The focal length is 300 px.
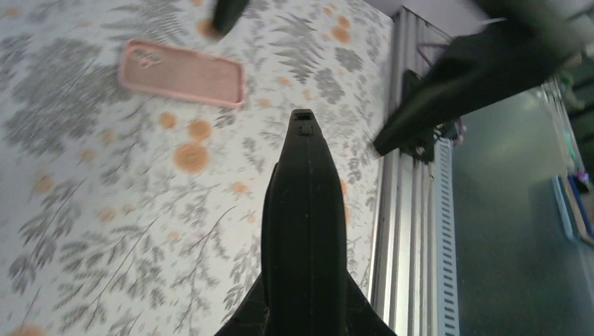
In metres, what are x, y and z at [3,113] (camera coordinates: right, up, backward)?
(-0.295, 0.053, -0.300)

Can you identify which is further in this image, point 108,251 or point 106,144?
point 106,144

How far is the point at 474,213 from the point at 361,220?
24.1 cm

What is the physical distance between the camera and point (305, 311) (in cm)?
6.4

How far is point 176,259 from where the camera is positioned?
314 mm

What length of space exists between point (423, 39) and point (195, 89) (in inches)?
21.92

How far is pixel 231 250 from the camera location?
0.34 metres

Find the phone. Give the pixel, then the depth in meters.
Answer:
(183, 74), 0.400 meters

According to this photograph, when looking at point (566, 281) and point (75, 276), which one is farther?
point (566, 281)

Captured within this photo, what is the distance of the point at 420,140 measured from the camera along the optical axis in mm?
528

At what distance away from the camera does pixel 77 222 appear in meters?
0.29

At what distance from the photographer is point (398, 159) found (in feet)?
1.66

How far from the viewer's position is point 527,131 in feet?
2.37

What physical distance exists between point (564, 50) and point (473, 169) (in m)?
0.53

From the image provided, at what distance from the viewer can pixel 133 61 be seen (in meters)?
0.38

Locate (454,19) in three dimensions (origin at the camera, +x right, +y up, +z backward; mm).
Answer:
(376, 356, -722)

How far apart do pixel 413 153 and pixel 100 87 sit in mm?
465

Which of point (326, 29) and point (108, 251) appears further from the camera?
point (326, 29)
